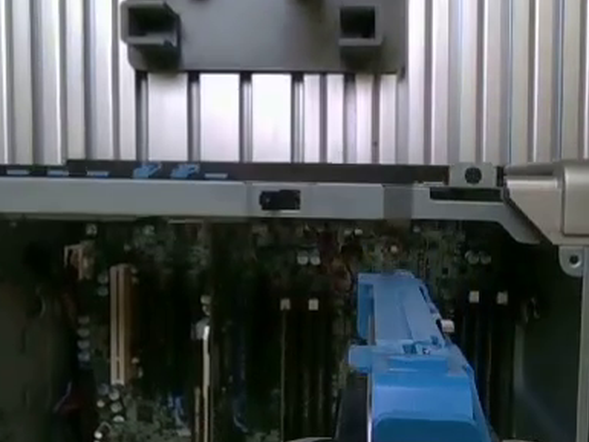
From where the picture was taken, point (482, 20) is about 45 cm away.
Point (45, 68) and point (574, 283) sit about 40 cm from each other.
From the lens, point (435, 3) is about 46 cm away.
